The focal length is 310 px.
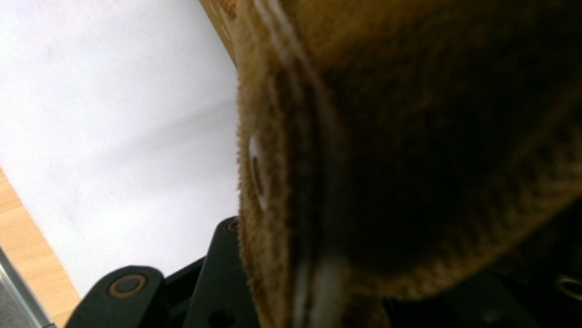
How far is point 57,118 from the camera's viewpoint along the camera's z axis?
16.5 cm

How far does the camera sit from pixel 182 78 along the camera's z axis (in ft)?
0.533

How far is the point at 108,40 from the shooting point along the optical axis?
156 millimetres

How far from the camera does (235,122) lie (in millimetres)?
169

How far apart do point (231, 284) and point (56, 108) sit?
0.160 m

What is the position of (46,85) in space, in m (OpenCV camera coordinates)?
(-0.129, -0.041, 0.161)

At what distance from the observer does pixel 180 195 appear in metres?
0.178

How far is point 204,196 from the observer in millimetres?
179

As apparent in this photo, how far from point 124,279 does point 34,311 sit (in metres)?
0.201

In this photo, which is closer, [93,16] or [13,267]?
[93,16]

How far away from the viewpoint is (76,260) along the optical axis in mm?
187

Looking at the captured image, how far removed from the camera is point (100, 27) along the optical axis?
15.5cm

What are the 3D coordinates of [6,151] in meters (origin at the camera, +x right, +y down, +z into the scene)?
(-0.158, -0.007, 0.170)

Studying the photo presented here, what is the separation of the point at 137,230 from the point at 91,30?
112mm

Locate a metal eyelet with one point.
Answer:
(256,154)

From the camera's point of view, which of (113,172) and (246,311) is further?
(113,172)

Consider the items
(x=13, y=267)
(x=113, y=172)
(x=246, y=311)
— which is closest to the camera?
(x=246, y=311)

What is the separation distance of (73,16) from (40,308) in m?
0.186
